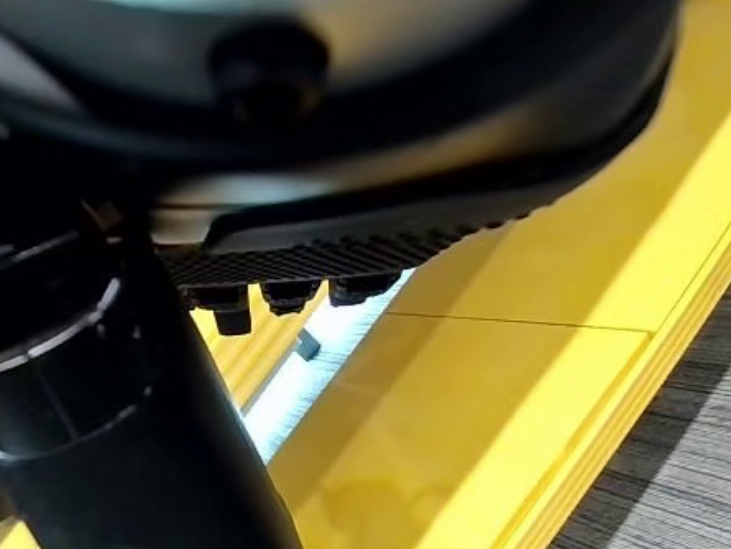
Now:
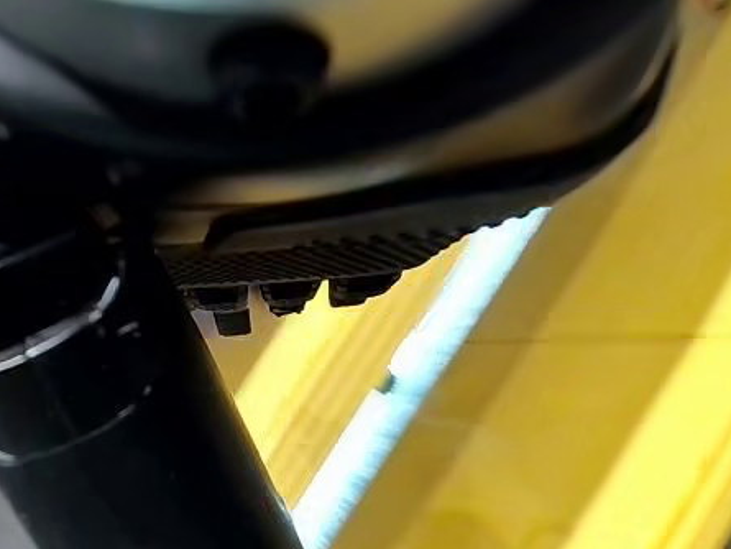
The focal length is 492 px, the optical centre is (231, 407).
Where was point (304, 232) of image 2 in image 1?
on the gripper
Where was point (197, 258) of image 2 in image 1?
on the gripper
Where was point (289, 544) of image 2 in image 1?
on the gripper
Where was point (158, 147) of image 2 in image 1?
on the gripper
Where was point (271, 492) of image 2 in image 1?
on the gripper
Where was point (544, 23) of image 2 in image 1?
on the gripper
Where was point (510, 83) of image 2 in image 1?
on the gripper
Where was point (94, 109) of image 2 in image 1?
on the gripper
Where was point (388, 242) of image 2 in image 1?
on the gripper
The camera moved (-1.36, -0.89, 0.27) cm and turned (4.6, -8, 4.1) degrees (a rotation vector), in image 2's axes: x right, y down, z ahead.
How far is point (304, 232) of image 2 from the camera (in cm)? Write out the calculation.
Match in image 1: it moves with the camera, so can't triangulate
Depth: about 6.2 cm
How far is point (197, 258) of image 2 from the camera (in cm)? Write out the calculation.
Match in image 1: it moves with the camera, so can't triangulate
Depth: about 6.9 cm
